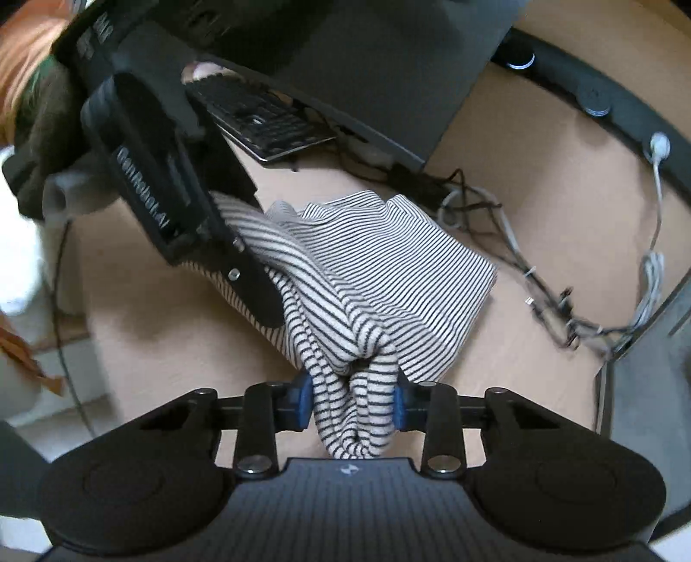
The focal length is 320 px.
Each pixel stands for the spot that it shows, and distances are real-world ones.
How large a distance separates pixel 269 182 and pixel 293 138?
0.108 meters

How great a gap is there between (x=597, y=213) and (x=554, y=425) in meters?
0.471

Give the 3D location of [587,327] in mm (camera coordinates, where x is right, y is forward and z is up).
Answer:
(349, 384, -45)

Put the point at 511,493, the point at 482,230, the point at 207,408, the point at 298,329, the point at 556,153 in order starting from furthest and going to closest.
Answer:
the point at 482,230, the point at 556,153, the point at 298,329, the point at 207,408, the point at 511,493

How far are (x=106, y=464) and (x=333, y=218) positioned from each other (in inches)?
11.36

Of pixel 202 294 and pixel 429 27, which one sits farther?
pixel 429 27

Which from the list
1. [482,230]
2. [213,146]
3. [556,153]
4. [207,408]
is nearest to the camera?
[207,408]

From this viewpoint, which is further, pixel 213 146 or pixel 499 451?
pixel 213 146

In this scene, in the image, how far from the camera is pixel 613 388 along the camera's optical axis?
277 mm

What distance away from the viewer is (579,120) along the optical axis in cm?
34.6

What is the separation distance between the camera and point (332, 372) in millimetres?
137

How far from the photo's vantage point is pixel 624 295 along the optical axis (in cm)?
36.1

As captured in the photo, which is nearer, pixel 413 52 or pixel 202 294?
pixel 202 294

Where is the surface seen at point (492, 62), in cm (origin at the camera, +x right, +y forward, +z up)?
(24.1, 40.8, 40.3)

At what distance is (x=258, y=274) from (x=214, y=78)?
635 mm

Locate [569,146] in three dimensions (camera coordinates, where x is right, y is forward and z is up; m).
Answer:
(0.332, 0.373, 0.231)

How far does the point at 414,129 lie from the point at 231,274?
0.305 meters

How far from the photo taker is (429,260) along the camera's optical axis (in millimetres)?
313

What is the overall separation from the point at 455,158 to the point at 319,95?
0.840 feet

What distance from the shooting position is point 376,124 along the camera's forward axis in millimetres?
372

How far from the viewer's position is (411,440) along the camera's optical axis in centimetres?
19.2

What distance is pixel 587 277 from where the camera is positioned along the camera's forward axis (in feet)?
1.327

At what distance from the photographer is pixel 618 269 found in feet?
1.192
